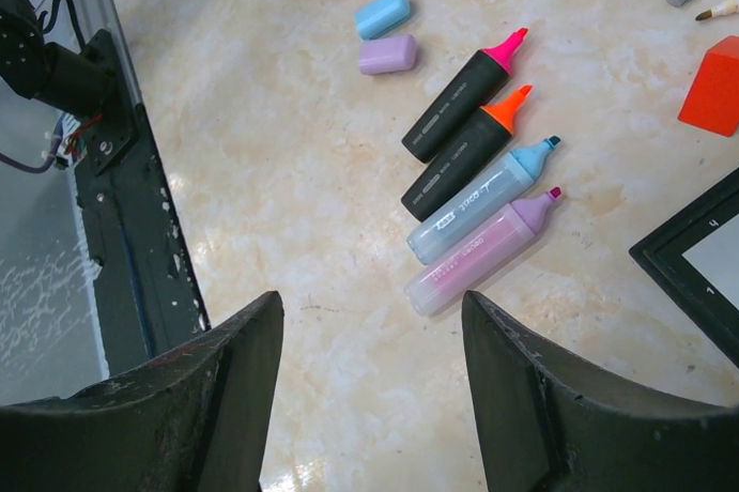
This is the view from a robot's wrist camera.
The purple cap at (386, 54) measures 2 cm across.
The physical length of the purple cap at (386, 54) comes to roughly 4 cm.
